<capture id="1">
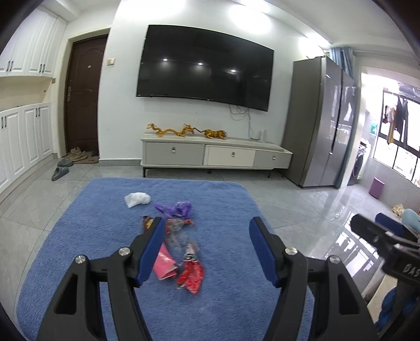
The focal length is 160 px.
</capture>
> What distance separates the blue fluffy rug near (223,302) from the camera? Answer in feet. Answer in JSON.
{"estimate_ft": 0.7}
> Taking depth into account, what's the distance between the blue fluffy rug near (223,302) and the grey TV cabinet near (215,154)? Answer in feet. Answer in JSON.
{"estimate_ft": 5.1}
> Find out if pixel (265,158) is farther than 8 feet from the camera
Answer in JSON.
{"estimate": false}
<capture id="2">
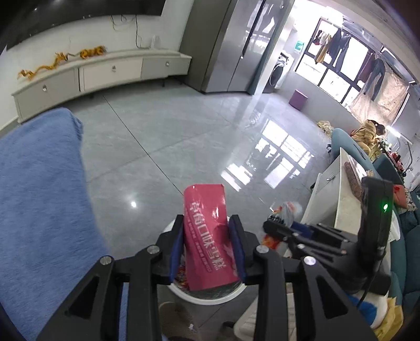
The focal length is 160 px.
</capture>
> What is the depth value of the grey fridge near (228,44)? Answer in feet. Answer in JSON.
{"estimate_ft": 4.0}
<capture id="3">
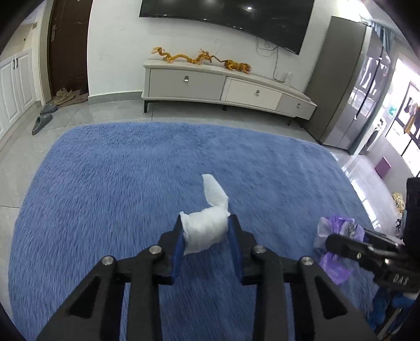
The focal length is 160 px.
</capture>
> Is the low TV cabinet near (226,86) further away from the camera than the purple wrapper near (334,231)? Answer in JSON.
{"estimate": true}
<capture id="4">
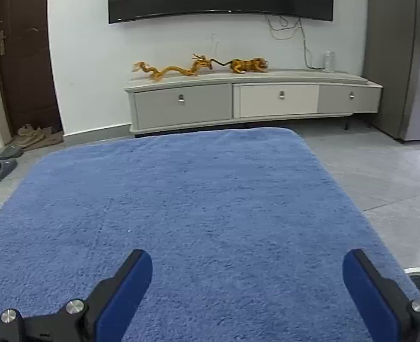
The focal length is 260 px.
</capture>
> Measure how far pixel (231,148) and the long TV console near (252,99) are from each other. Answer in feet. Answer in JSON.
{"estimate_ft": 3.9}
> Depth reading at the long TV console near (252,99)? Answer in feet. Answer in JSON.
{"estimate_ft": 5.2}
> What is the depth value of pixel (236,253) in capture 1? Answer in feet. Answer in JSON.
{"estimate_ft": 1.0}
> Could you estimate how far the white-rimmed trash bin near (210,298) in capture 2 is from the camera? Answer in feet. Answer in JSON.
{"estimate_ft": 1.0}
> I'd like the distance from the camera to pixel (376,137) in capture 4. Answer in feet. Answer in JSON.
{"estimate_ft": 5.5}
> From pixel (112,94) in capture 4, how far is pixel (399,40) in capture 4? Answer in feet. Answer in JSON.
{"estimate_ft": 6.8}
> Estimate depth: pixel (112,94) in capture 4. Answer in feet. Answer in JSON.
{"estimate_ft": 5.5}
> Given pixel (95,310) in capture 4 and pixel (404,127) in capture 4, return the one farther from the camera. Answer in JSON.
{"estimate": "pixel (404,127) in capture 4"}
